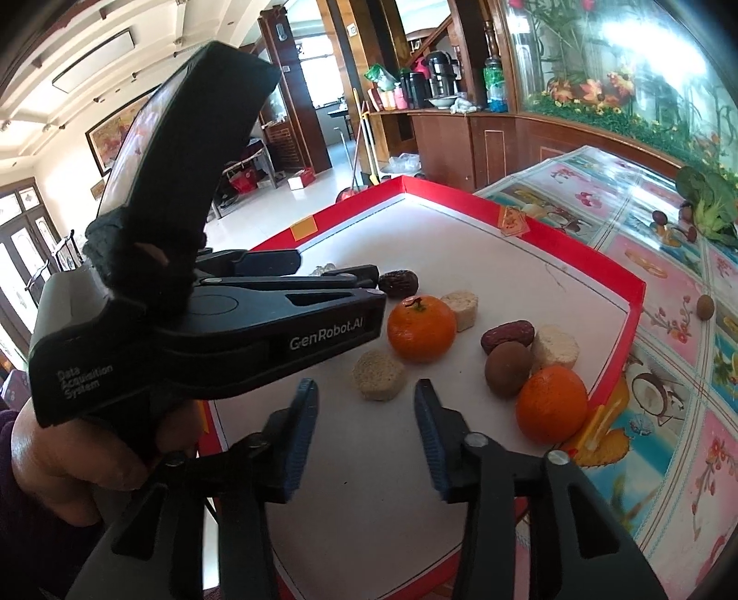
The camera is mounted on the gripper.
Input: depth of pixel (x=450, y=254) relative to pixel (x=216, y=330), how much more
No need to be exact.
Output: That's about 16 cm.
Input: depth of pixel (x=380, y=95) relative to pixel (x=440, y=72), how much more
No need to be exact.
Output: That's about 27 cm.
Input: depth of pixel (x=298, y=171) relative to pixel (x=471, y=276), how much more
No need to be exact.
Output: That's about 292 cm.
